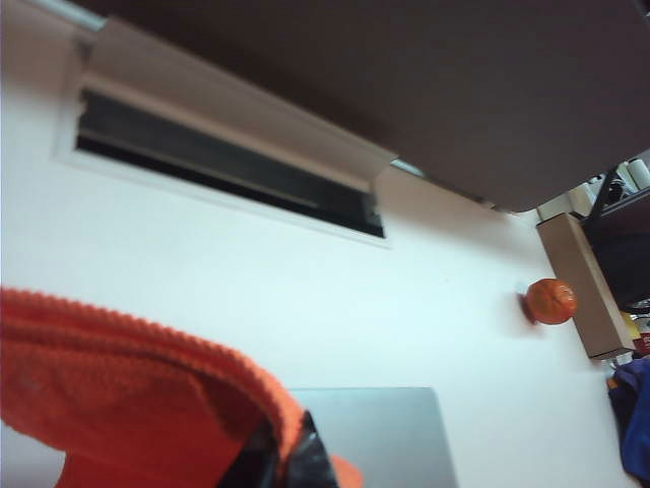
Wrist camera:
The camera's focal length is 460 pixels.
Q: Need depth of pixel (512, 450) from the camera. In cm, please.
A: About 58.9 centimetres.
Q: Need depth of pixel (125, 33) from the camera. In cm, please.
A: About 40.6 centimetres.
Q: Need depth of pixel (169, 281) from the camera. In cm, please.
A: About 38.0 centimetres.
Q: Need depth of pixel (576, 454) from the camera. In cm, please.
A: About 69.2 centimetres.
